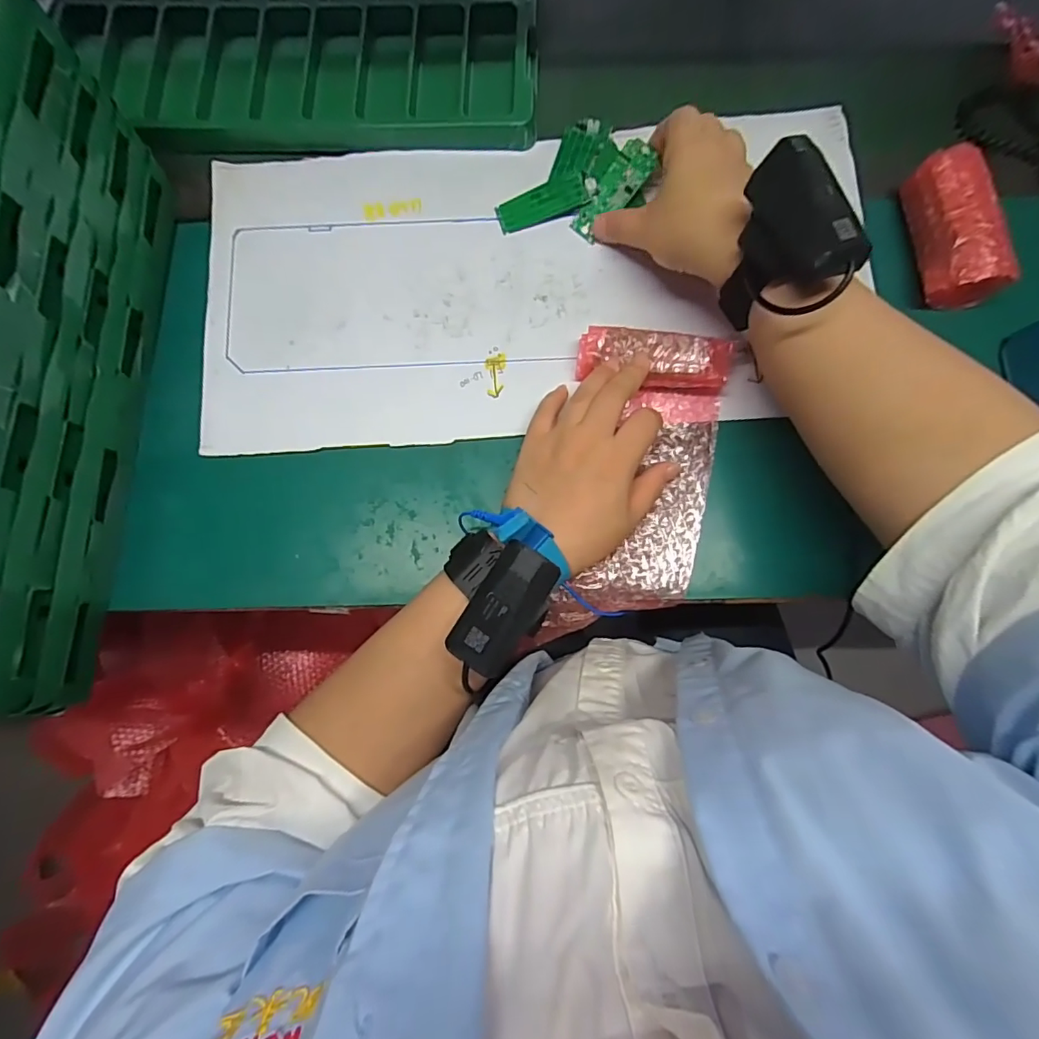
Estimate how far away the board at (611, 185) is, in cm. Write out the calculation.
Edge pixels: (649, 144), (585, 238)
Physical size ≈ 8.5 cm
Apparent size = sqrt((649 - 585)^2 + (238 - 144)^2) = 114 px
Focal length ≈ 510 px
Depth = focal length * physical size / apparent size = 510 * 8.5 / 114 = 38.0 cm
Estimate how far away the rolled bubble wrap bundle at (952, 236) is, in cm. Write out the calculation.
Edge pixels: (938, 149), (977, 303)
Physical size ≈ 11.4 cm
Apparent size = sqrt((977 - 938)^2 + (303 - 149)^2) = 159 px
Depth = focal length * physical size / apparent size = 510 * 11.4 / 159 = 36.6 cm
